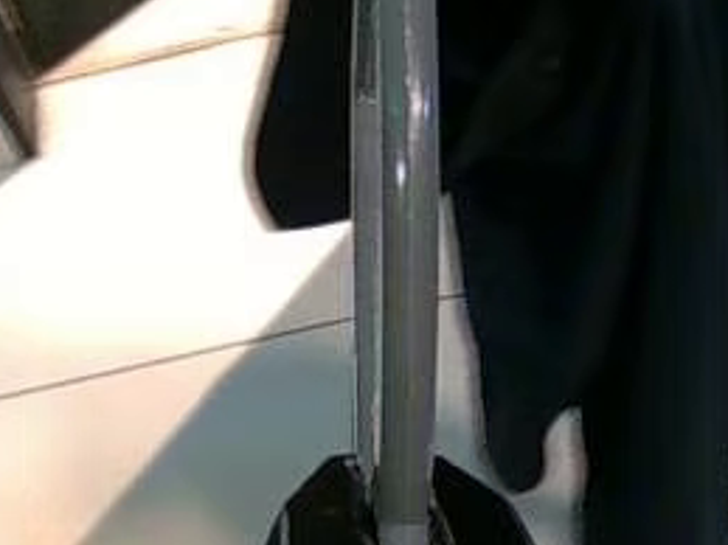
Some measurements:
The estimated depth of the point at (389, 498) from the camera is 8.4 cm.
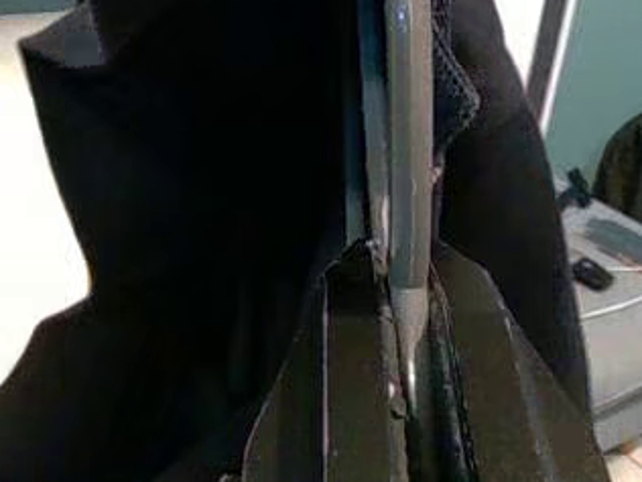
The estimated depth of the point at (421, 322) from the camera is 8.6 cm.
